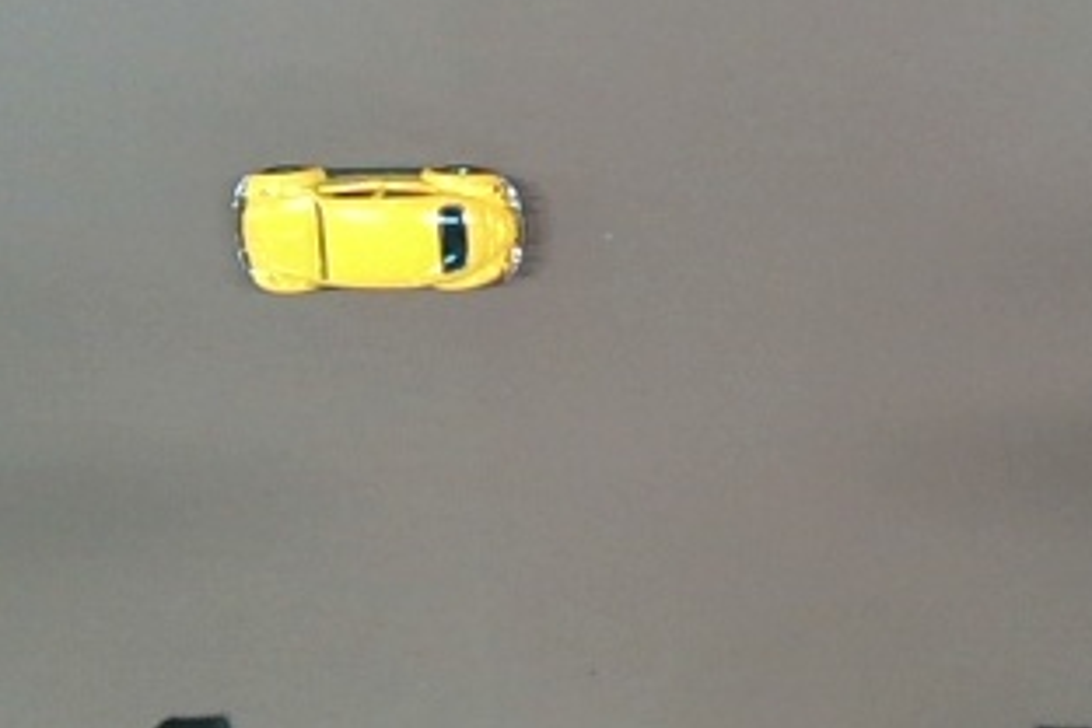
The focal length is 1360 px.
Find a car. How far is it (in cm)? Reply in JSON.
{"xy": [369, 225], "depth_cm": 50.2}
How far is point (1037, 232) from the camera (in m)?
0.54
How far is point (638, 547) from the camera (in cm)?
56.6
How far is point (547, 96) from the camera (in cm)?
52.6
